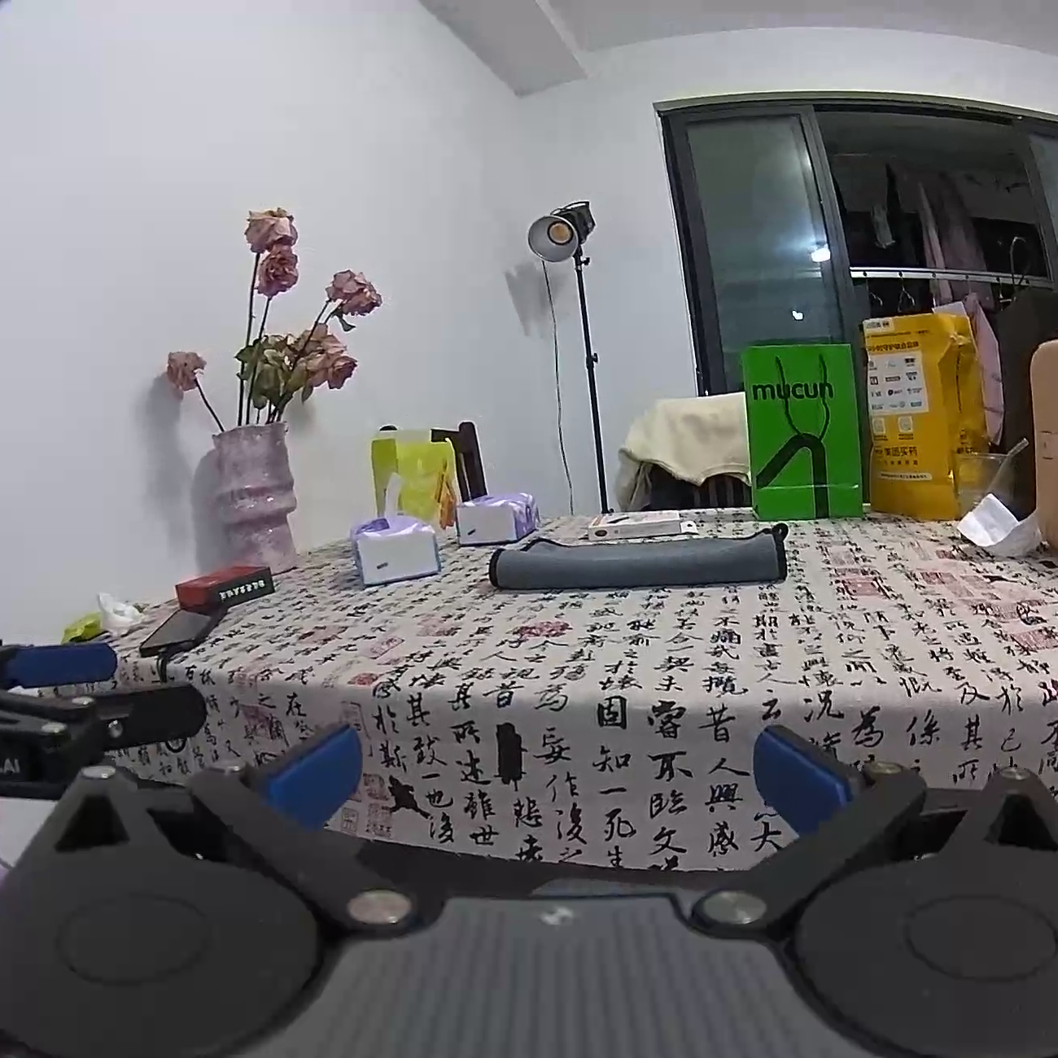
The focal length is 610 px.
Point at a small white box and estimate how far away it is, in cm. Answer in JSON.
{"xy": [397, 545], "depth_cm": 70.4}
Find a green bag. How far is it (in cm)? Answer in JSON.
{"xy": [800, 391], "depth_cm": 82.3}
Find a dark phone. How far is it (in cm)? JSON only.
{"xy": [185, 630], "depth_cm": 54.9}
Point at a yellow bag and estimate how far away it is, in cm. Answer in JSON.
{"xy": [922, 361], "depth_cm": 72.1}
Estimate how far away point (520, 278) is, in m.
2.055
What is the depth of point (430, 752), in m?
0.383
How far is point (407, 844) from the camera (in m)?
0.405
